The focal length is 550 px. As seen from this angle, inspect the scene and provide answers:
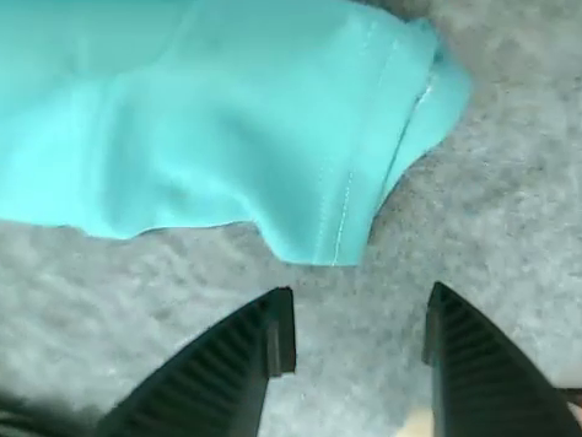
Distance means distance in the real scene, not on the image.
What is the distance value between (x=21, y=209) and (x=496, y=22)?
152 mm

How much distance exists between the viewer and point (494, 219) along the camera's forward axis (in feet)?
0.608

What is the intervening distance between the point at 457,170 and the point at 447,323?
74 millimetres

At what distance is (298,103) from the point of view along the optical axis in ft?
0.496

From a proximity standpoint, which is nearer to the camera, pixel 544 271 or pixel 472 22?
pixel 472 22

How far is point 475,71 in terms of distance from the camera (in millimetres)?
162

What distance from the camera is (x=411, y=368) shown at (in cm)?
21.7

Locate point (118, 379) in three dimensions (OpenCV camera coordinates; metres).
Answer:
(-0.066, 0.062, 0.220)

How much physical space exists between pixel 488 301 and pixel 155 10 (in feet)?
0.485

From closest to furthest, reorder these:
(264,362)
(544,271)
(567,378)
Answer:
1. (264,362)
2. (544,271)
3. (567,378)

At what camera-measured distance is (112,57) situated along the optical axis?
0.475 feet

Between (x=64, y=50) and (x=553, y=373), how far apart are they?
0.207 meters

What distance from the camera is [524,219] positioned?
18.5 cm

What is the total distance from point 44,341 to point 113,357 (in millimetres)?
25

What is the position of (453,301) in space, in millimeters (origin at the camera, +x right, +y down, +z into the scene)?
(38, 19, 126)

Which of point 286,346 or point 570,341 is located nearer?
point 286,346

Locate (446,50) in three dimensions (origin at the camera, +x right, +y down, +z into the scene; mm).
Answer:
(45, -49, 159)

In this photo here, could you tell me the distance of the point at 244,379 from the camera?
103mm

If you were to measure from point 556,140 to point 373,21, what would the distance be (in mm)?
78

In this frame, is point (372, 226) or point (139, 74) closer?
point (139, 74)

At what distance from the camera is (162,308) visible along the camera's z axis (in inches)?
8.00

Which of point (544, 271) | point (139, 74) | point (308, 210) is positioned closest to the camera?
point (139, 74)

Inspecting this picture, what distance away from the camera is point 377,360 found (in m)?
0.215
